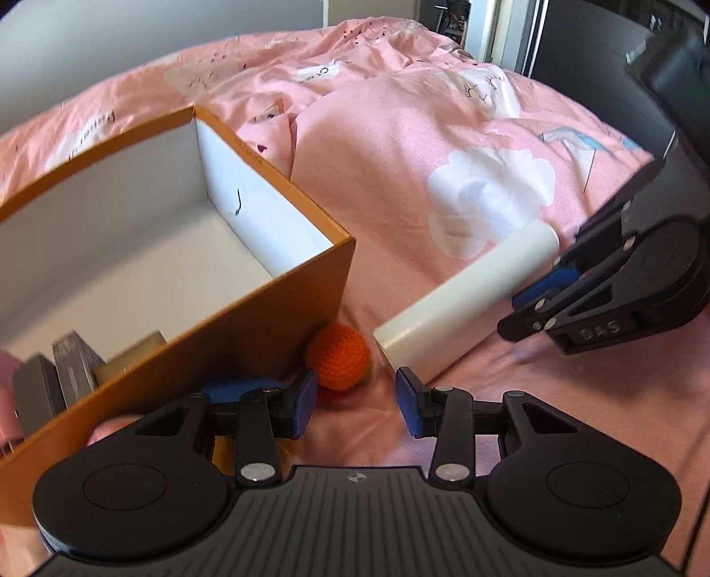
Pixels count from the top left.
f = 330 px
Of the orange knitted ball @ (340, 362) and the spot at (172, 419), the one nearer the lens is the spot at (172, 419).
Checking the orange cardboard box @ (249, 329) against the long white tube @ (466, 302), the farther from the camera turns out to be the long white tube.
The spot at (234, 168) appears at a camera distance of 21.3 cm.
